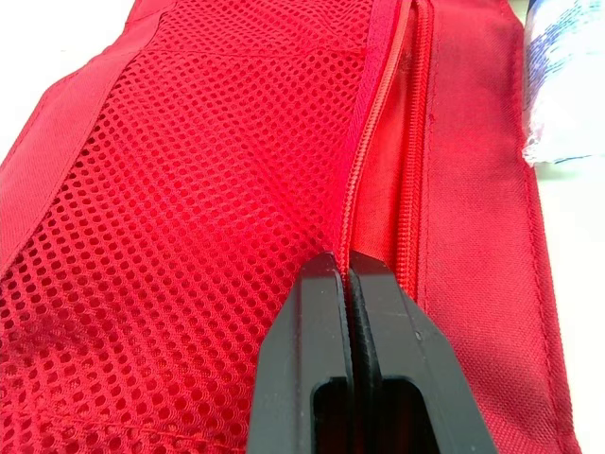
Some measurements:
[request] Distance from camera to the spot at (x=441, y=281): does it exceed 14 cm? Format: JSON
[reply] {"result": false}
[request] Given the spot at (x=314, y=357) and the spot at (x=447, y=166), return the one farther from the camera. Format: JSON
[reply] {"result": "spot at (x=447, y=166)"}
[request] Not the pixel distance, the real one: how far is the spot at (x=441, y=281) from the spot at (x=447, y=166)? In cm, please. Format: JSON
[reply] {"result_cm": 3.7}
[request] Tell me which of the spot at (x=162, y=323) and the spot at (x=435, y=70) is more distant from the lens. Format: JSON
[reply] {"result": "spot at (x=435, y=70)"}
[request] What's the camera depth reading for the spot at (x=198, y=135)? In cm, please. Format: JSON
[reply] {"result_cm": 12.8}
[request] Compute the depth of the spot at (x=471, y=145) in camera coordinates. In cm, please. Format: JSON
[reply] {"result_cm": 11.5}
